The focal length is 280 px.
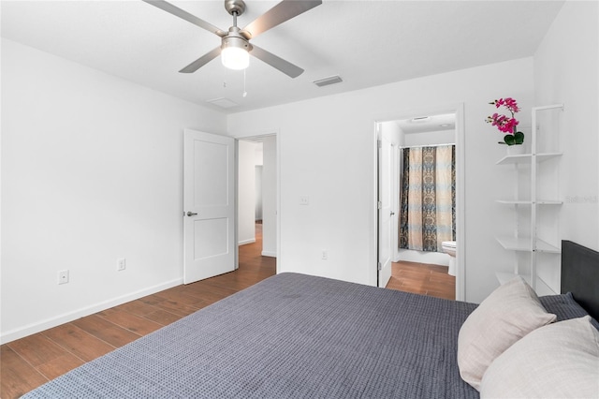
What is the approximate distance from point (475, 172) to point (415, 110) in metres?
0.88

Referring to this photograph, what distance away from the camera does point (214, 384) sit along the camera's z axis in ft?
3.08

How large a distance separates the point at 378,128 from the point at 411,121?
56.5 inches

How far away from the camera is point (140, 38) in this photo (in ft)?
7.32

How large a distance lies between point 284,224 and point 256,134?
1.37 metres

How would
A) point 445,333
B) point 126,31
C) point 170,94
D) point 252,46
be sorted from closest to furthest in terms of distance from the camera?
point 445,333 < point 252,46 < point 126,31 < point 170,94

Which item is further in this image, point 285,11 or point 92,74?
point 92,74

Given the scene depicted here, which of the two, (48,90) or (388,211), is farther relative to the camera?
(388,211)

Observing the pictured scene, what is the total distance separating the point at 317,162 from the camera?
3.62 metres

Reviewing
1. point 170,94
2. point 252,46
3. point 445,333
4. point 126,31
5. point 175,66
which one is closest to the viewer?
point 445,333

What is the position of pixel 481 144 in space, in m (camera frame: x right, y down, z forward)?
(1.75, -0.53, 2.73)

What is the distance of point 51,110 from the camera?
2.53m

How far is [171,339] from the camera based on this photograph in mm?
1219

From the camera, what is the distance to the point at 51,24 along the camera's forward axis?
81.4 inches

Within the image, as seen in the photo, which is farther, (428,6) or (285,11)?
(428,6)

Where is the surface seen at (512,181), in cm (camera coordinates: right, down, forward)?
(198, -17, 263)

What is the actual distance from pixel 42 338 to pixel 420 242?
5007mm

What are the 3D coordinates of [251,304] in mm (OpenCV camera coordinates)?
(-275, 601, 1617)

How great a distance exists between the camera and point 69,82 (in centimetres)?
264

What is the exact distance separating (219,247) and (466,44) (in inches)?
146

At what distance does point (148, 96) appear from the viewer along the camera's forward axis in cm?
330

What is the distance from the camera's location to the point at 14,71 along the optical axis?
7.55 feet

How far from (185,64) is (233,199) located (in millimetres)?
2086
